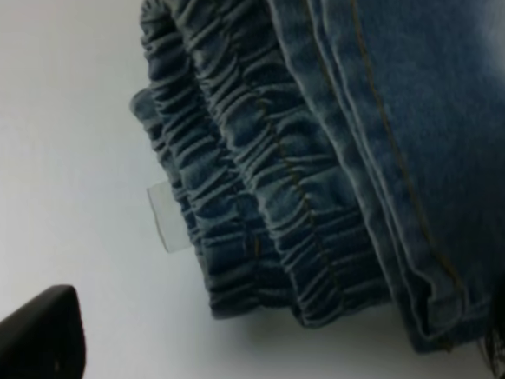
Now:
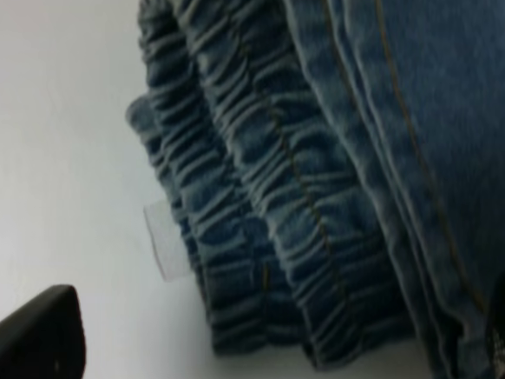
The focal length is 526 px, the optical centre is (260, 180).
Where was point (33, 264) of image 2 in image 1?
[55, 248]
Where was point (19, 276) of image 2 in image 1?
[43, 259]
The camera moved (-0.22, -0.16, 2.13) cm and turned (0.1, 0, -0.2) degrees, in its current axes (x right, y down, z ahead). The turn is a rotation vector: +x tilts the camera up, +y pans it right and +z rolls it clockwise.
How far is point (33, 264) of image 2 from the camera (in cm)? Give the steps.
Same point in image 1: (55, 248)
Lens distortion: small
Without the rotation = (55, 248) rotated by (-0.1, 0, 0.2) degrees = (55, 248)
Shift in x = 55 - 33 = 22 px
Pixels from centre = 55 - 260 = -205 px
Depth = (focal length · move right - pixels from centre · move ahead) / shift = (526 · (-0.22) - (-205) · 2.13) / 22 = (-115.72 - (-436.65)) / 22 = 320.93 / 22 = 14.6 cm
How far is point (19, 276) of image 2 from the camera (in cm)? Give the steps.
Same point in image 1: (43, 259)
Lens distortion: small
Without the rotation = (43, 259) rotated by (-0.1, 0, 0.2) degrees = (43, 259)
Shift in x = 43 - 19 = 24 px
Pixels from centre = 43 - 260 = -217 px
Depth = (focal length · move right - pixels from centre · move ahead) / shift = (526 · (-0.22) - (-217) · 2.13) / 24 = (-115.72 - (-462.21)) / 24 = 346.49 / 24 = 14.4 cm
